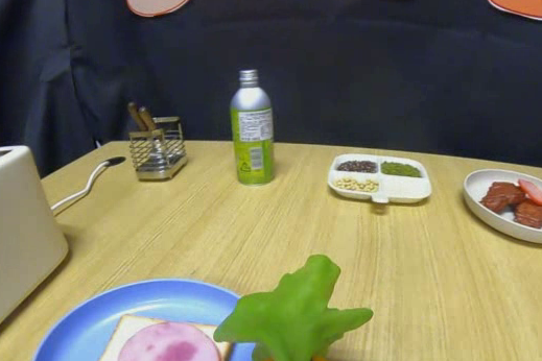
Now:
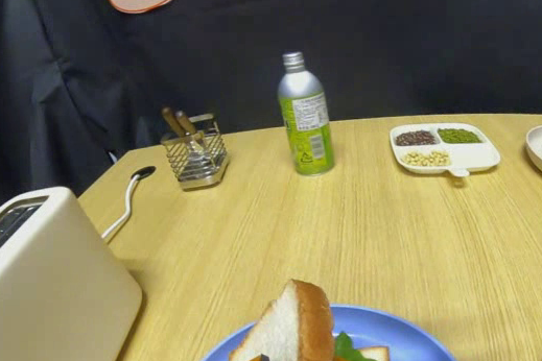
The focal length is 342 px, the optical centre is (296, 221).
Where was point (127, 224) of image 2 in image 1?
[82, 199]
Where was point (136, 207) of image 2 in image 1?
[95, 187]
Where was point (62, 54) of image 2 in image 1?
[75, 42]
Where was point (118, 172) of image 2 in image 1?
[94, 157]
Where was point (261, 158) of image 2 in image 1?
[215, 164]
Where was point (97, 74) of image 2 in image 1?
[102, 67]
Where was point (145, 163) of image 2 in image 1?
[119, 153]
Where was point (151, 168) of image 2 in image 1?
[122, 158]
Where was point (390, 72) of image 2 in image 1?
[358, 103]
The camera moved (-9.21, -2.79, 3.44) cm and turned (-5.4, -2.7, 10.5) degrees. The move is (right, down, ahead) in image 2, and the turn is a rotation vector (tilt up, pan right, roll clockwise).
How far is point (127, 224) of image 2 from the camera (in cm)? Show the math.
Same point in image 1: (82, 199)
Lens distortion: too large to triangulate
Depth by eye ~ 48.9 cm
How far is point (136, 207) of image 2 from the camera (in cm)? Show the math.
Same point in image 1: (95, 187)
Lens distortion: too large to triangulate
Depth by eye ~ 53.1 cm
